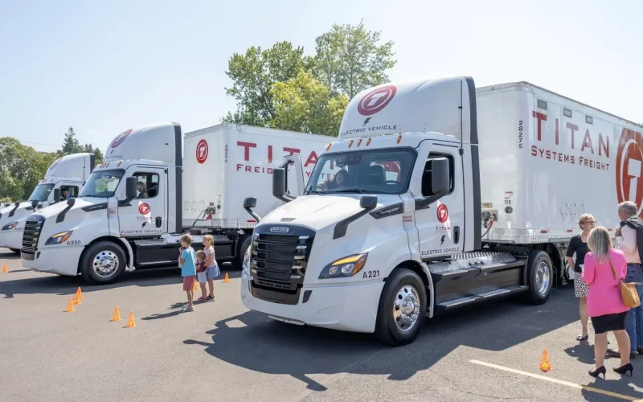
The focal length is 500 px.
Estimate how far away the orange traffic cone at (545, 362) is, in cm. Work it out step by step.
Endpoints: (543, 349), (549, 371)
Physical span ≈ 25.2 cm
Apparent span = √((549 − 543)² + (371 − 349)²) = 23 px
Distance = focal length × physical span ÷ apparent span = 500 × 25.2 ÷ 23 = 547.8 cm
